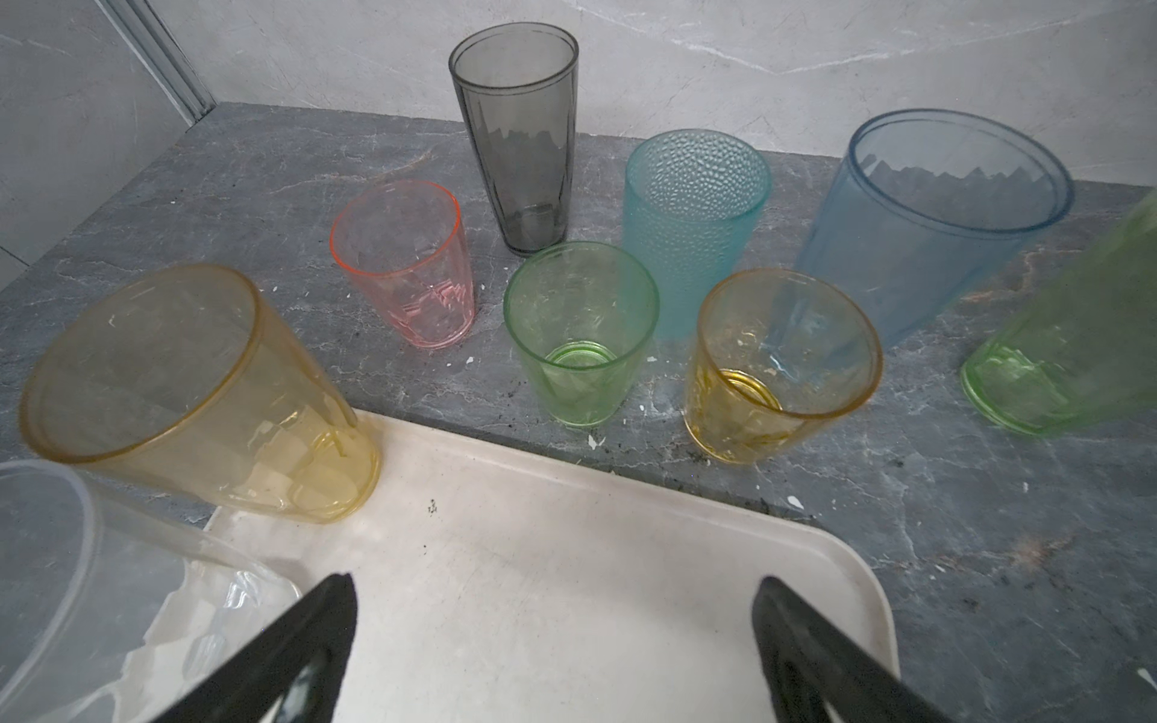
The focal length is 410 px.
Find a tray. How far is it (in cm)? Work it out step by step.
Pixel: (556, 585)
Edge pixels: (273, 567), (868, 567)
Size in the image = 868 - 273 = 595 px
Physical size ≈ 33.6 cm
Depth = focal length × physical size / size in the image = 410 × 33.6 / 595 = 23.2 cm
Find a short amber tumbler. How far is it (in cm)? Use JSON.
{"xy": [150, 370], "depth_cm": 17.7}
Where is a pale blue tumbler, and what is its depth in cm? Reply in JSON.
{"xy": [922, 217], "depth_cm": 16.3}
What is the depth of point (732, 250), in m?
0.226
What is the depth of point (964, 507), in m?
0.237
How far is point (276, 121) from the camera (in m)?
0.507
